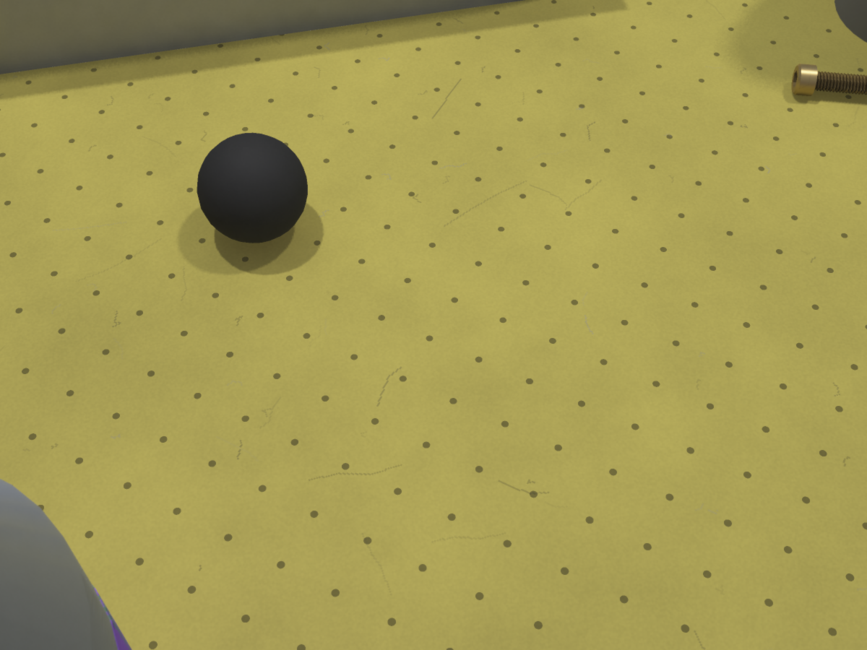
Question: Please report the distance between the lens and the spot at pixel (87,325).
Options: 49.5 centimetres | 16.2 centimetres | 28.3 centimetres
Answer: 28.3 centimetres

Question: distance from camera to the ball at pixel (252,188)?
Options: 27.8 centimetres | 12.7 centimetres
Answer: 27.8 centimetres

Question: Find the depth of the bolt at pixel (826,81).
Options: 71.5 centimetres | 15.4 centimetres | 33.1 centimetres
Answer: 33.1 centimetres

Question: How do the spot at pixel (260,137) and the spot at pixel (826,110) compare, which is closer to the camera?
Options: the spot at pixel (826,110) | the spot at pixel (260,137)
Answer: the spot at pixel (260,137)

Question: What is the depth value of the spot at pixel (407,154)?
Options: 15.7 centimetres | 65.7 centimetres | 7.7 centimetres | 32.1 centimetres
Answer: 32.1 centimetres

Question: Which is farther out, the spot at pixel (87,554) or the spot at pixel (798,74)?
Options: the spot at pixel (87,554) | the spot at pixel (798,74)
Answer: the spot at pixel (798,74)

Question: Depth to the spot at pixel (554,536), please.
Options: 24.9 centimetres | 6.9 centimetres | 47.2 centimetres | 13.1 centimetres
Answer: 24.9 centimetres

